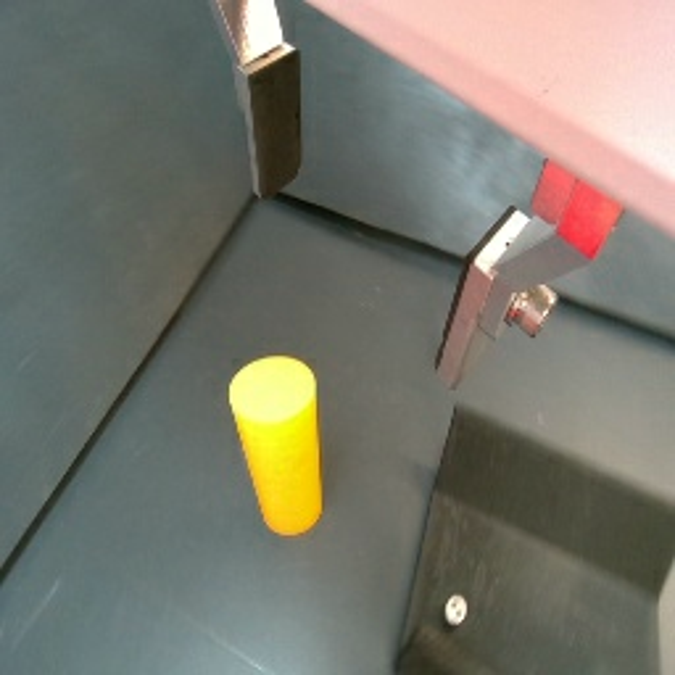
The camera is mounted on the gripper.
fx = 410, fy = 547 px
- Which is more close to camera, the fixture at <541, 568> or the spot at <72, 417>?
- The fixture at <541, 568>.
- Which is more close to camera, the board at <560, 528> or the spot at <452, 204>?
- The board at <560, 528>.
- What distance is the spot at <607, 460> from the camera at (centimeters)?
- Approx. 25.7 centimeters.
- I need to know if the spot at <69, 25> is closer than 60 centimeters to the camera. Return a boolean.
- True
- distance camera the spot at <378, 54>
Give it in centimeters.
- Approx. 33.2 centimeters.
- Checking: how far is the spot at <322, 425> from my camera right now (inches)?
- Approx. 10.7 inches.
